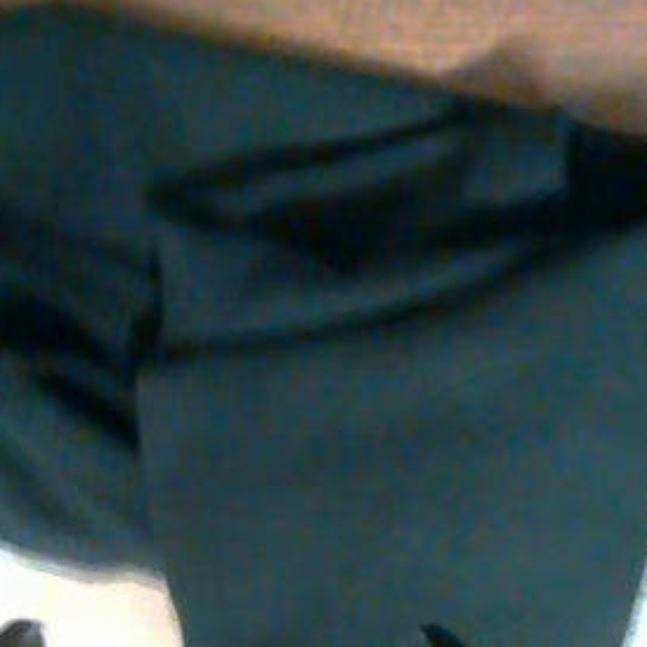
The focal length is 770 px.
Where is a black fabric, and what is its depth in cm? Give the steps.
Pixel: (279, 296)
Edge pixels: (172, 598), (290, 59)
Apparent size = √((290 − 172)² + (598 − 59)²) = 552 px
Physical size ≈ 17.7 cm
Distance from the camera = focal length × physical size ÷ apparent size = 770 × 17.7 ÷ 552 = 24.7 cm
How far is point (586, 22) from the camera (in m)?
0.209
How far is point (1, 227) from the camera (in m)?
0.270
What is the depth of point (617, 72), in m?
0.210
